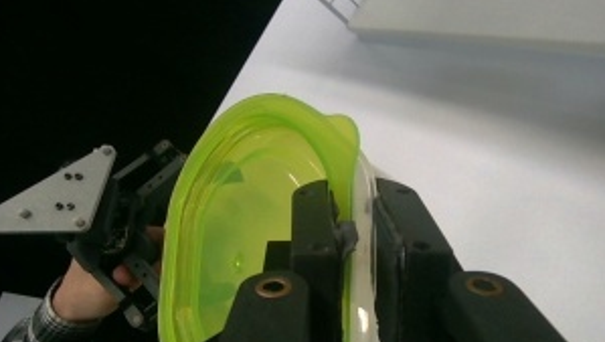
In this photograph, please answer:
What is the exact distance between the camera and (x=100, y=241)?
1.035 feet

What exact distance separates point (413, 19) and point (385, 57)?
3.9cm

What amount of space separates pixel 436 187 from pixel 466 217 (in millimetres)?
29

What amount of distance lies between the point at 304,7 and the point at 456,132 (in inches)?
11.38

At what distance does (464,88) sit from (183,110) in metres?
1.05

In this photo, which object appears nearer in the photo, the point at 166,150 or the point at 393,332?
the point at 393,332

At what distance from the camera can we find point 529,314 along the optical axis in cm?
6.3

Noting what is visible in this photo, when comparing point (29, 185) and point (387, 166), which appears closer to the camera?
point (387, 166)

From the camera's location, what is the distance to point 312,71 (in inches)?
16.04

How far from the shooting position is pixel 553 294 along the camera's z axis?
0.578 ft

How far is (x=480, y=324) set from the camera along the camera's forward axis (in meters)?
0.06

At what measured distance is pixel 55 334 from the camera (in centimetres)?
38.4

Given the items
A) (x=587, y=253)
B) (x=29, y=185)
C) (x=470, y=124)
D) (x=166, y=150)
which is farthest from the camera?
(x=29, y=185)

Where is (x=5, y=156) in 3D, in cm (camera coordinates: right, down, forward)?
(-70.3, -3.3, 105.3)

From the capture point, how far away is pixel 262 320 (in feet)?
0.22

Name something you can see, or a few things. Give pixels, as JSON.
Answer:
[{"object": "bowl", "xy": [249, 223]}]

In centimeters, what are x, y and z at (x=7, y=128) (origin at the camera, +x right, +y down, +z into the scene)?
(-68.3, -9.8, 103.3)

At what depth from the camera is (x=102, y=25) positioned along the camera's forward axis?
1060mm
